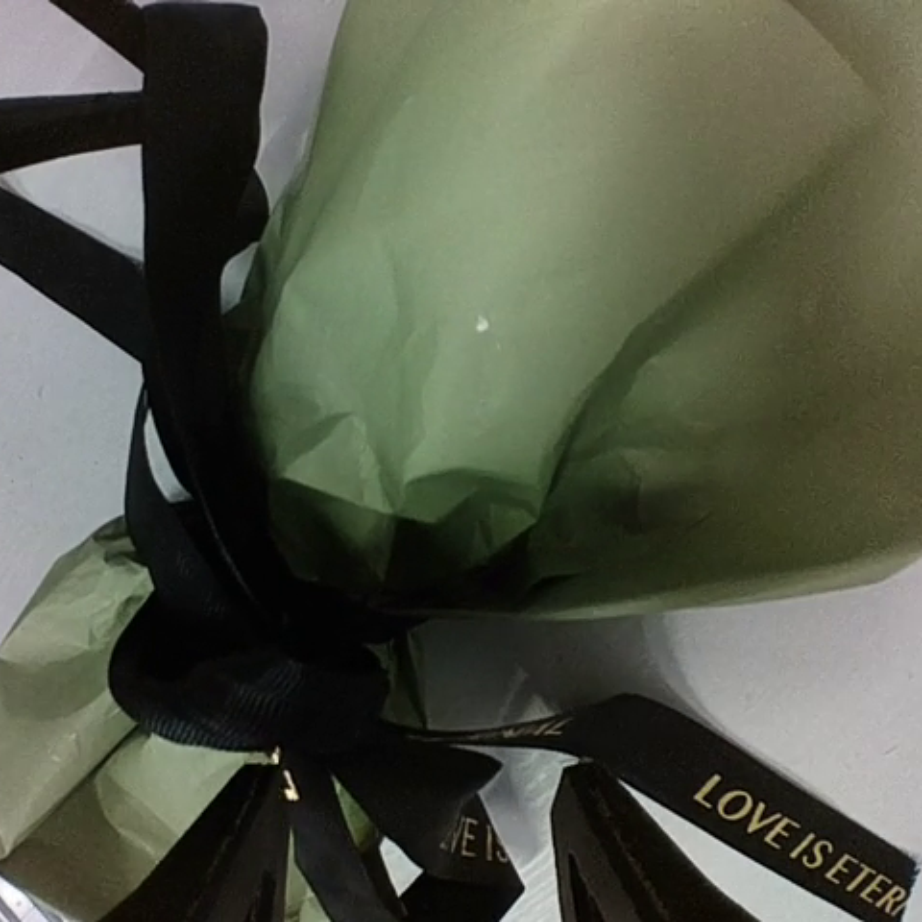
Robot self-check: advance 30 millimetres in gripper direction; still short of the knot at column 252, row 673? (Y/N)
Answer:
N
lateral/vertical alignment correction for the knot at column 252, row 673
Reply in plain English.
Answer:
Lining up the fingers on the knot at column 252, row 673 means moving them 28 millimetres to the left and 14 millimetres up.
